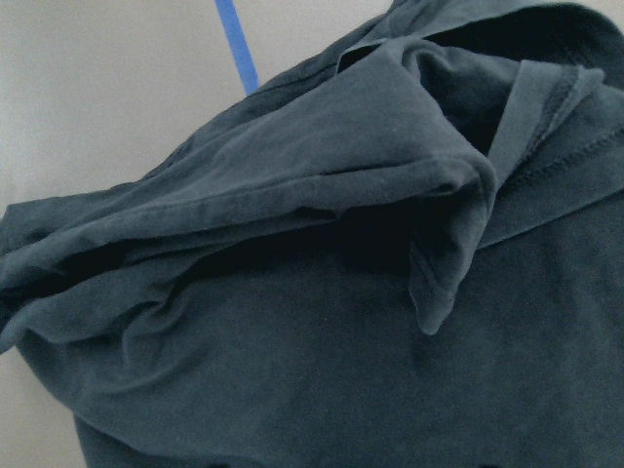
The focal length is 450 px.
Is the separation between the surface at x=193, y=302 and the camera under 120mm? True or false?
False.
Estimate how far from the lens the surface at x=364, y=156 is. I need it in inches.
It's roughly 5.6in from the lens.
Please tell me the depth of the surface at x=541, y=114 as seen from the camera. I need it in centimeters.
It's 17.2cm away.
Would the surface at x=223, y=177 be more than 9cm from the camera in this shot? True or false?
True.
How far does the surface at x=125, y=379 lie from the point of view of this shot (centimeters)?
The surface at x=125, y=379 sits about 21.4cm away.
